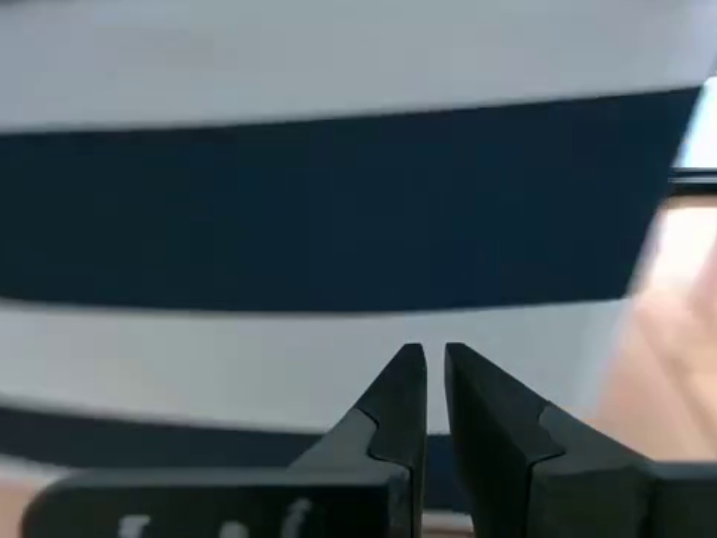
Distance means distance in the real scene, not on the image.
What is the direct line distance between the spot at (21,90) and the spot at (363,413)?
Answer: About 151 millimetres.
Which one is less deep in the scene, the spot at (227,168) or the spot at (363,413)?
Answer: The spot at (363,413).
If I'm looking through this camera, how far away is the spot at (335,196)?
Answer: About 149 millimetres.
